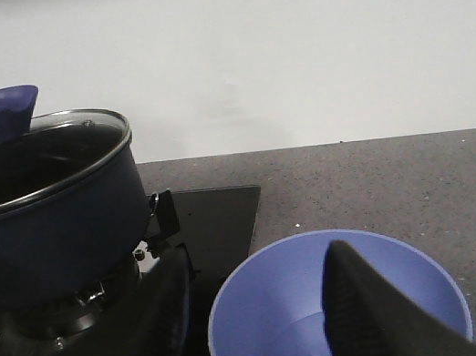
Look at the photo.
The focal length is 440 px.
Toward which side of the frame must the lighter-blue bowl near [272, 310] be moved to get to the pot near [44, 219]? Say left or right.
Answer:
Left
Would advancing the gripper 10 inches along its pointing direction leave the fingertips short of the point level with the lighter-blue bowl near [272, 310]? (yes/no)
Answer:
No
Would a 12 inches advance along the gripper axis leave the fingertips short of the level of the pot near [44, 219]? (yes/no)
Answer:
No
In image coordinates, must the lighter-blue bowl near [272, 310] move up or down to reach the pot near [44, 219]?
Answer:
Up
